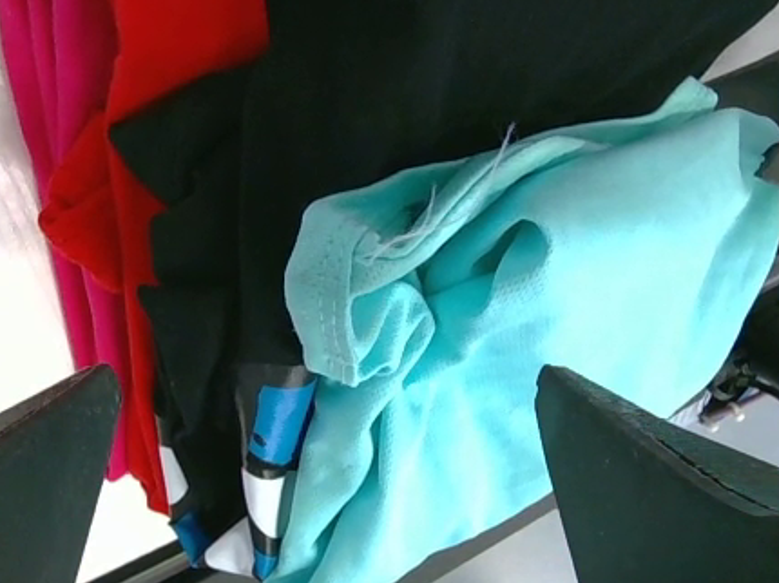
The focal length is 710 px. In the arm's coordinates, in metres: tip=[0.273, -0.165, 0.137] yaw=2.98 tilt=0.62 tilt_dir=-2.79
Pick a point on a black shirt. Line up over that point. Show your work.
Black shirt: at (473, 15)
Spot straight below the gripper: (250, 299)
Error right in the picture ~ 0.050 m
Error up in the picture ~ 0.063 m
Picture right, in the arm's axes = (cos(yaw), sin(yaw)) = (cos(2.98), sin(2.98)) = (-0.987, 0.161)
Picture up, in the arm's axes = (-sin(yaw), cos(yaw)) = (-0.161, -0.987)
Move = error right * picture right + error up * picture up = 0.050 * (-0.987, 0.161) + 0.063 * (-0.161, -0.987) = (-0.059, -0.054) m
Target = tip + move = (0.273, -0.165) + (-0.059, -0.054) = (0.214, -0.219) m
Distance to move = sqrt((-0.059)**2 + (-0.054)**2) = 0.080 m
Lined up to begin with (within 0.02 m)? 0.080 >= 0.02, so no
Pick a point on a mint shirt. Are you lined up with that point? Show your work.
Mint shirt: at (546, 323)
Spot straight below the gripper: (250, 299)
Error right in the picture ~ 0.070 m
Error up in the picture ~ -0.016 m
Picture right, in the arm's axes = (cos(yaw), sin(yaw)) = (cos(2.98), sin(2.98)) = (-0.987, 0.161)
Picture up, in the arm's axes = (-sin(yaw), cos(yaw)) = (-0.161, -0.987)
Move = error right * picture right + error up * picture up = 0.070 * (-0.987, 0.161) + (-0.016) * (-0.161, -0.987) = (-0.067, 0.027) m
Target = tip + move = (0.273, -0.165) + (-0.067, 0.027) = (0.206, -0.138) m
Distance to move = sqrt((-0.067)**2 + 0.027**2) = 0.072 m
Lined up (within 0.02 m)? 0.072 >= 0.02, so no
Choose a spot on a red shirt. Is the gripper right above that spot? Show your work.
Red shirt: at (174, 51)
Spot straight below the gripper: (250, 299)
Error right in the picture ~ 0.000 m
Error up in the picture ~ 0.053 m
Picture right, in the arm's axes = (cos(yaw), sin(yaw)) = (cos(2.98), sin(2.98)) = (-0.987, 0.161)
Picture up, in the arm's axes = (-sin(yaw), cos(yaw)) = (-0.161, -0.987)
Move = error right * picture right + error up * picture up = 0.000 * (-0.987, 0.161) + 0.053 * (-0.161, -0.987) = (-0.009, -0.052) m
Target = tip + move = (0.273, -0.165) + (-0.009, -0.052) = (0.264, -0.217) m
Distance to move = sqrt((-0.009)**2 + (-0.052)**2) = 0.053 m
Lined up (within 0.02 m)? 0.053 >= 0.02, so no
